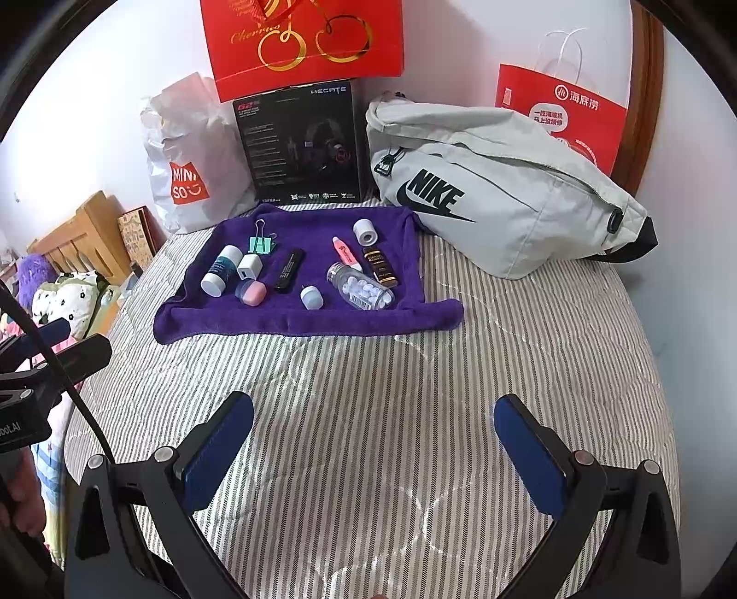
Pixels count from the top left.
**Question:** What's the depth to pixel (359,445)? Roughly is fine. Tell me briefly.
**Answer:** Looks like 10 inches.

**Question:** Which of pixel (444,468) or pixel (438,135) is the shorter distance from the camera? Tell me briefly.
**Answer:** Pixel (444,468), I think.

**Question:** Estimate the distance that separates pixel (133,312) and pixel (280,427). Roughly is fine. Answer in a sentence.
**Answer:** It comes to 15 inches.

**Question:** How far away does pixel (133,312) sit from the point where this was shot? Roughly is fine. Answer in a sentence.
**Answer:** I'd estimate 15 inches.

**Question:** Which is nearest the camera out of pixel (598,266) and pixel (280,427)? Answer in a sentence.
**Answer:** Pixel (280,427) sits closer.

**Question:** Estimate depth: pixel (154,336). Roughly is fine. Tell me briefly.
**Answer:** Depth: 12 inches.

